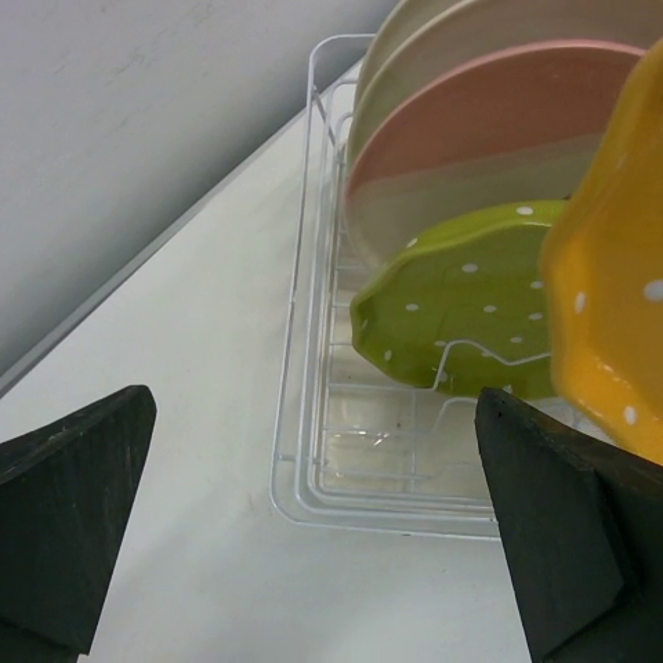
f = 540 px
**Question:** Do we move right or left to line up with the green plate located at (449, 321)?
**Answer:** right

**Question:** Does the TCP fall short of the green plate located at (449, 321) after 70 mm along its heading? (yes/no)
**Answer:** Yes.

